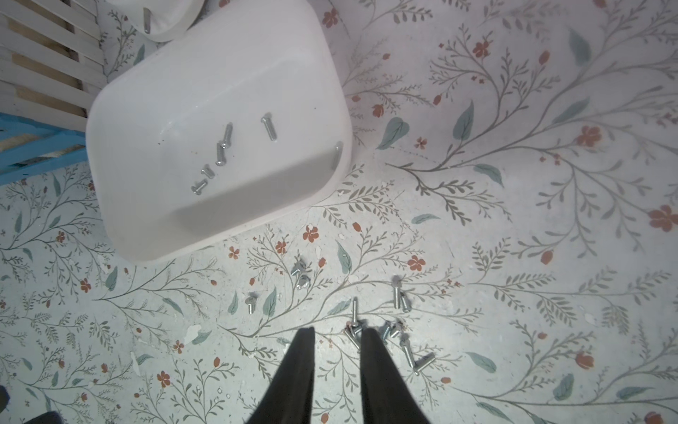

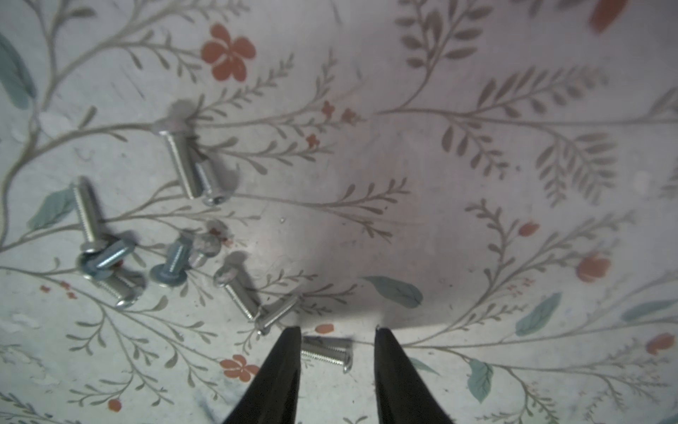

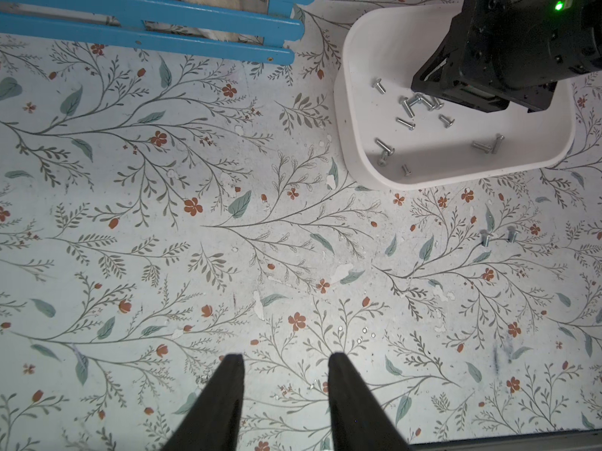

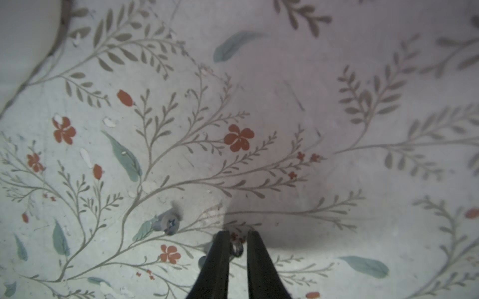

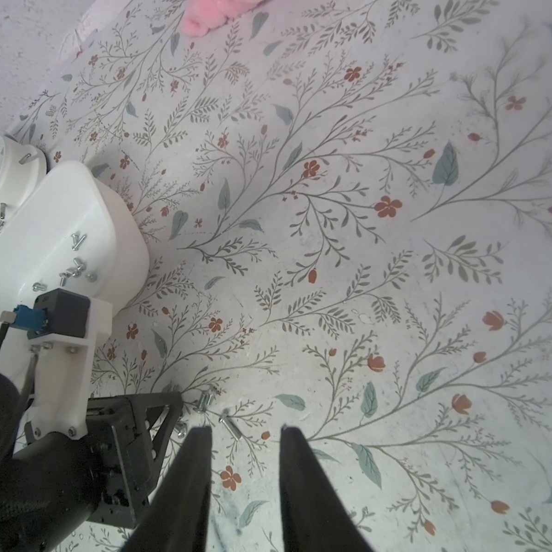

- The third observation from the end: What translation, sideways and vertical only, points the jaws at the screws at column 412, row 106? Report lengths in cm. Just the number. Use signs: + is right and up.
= 14.7, 6.9
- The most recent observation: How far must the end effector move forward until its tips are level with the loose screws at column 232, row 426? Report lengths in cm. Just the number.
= 12.2
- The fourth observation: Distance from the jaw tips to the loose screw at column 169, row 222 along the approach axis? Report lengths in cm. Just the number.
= 0.8
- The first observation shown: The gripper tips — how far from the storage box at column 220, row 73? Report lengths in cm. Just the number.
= 25.8
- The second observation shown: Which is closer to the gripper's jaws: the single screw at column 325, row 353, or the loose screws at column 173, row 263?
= single screw
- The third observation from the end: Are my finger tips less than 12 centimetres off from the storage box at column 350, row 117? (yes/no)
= No.
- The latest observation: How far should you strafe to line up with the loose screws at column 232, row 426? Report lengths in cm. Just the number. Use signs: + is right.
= -1.2
